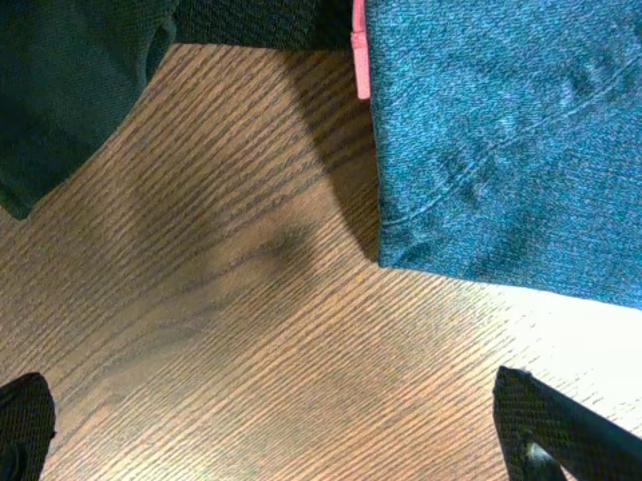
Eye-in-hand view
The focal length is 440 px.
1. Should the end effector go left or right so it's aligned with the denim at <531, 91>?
Right.
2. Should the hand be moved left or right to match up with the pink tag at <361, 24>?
Right.
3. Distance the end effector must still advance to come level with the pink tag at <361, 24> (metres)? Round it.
0.05 m.
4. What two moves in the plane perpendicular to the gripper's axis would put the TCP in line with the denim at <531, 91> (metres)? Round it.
0.07 m to the right / 0.06 m up.
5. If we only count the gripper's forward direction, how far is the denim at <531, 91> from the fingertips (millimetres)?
53 mm.
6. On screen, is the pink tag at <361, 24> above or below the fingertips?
Above.
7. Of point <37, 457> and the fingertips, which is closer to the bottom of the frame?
Point <37, 457>.
